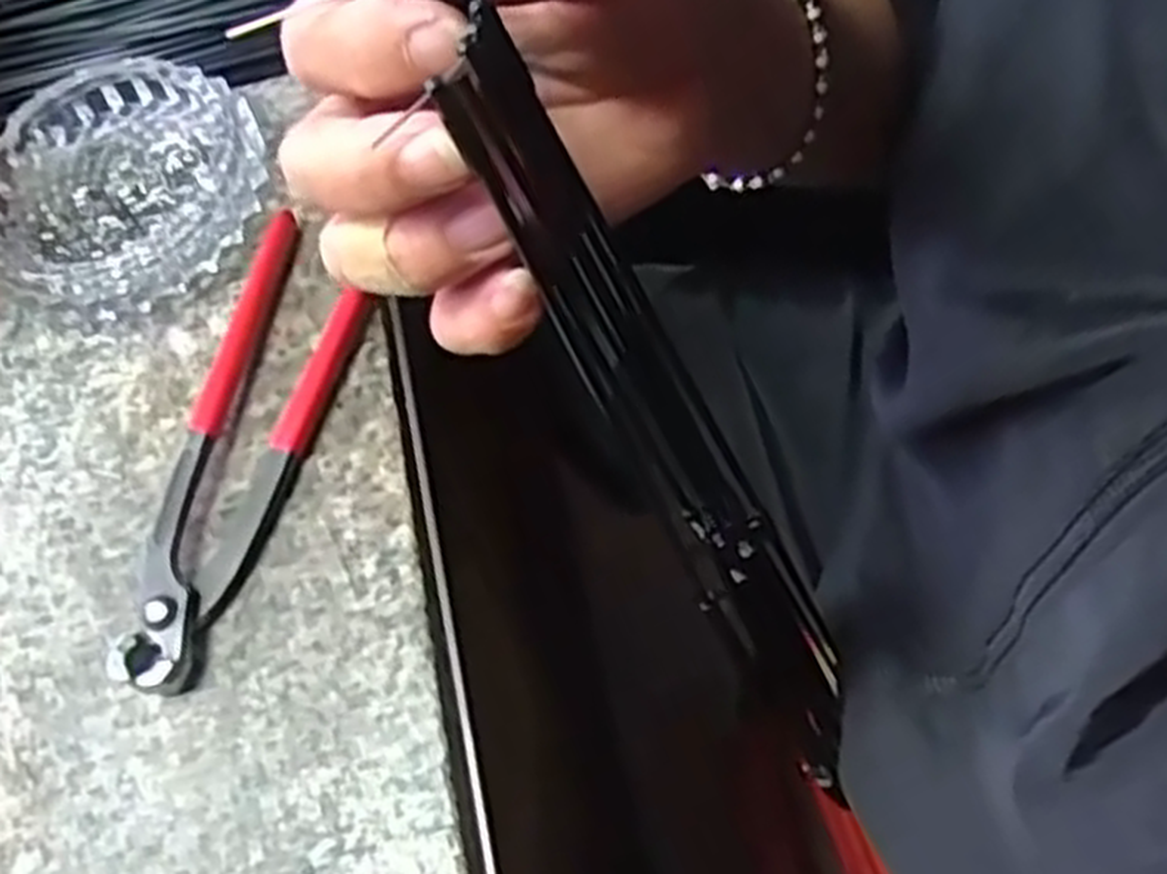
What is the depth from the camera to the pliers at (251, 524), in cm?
43.6
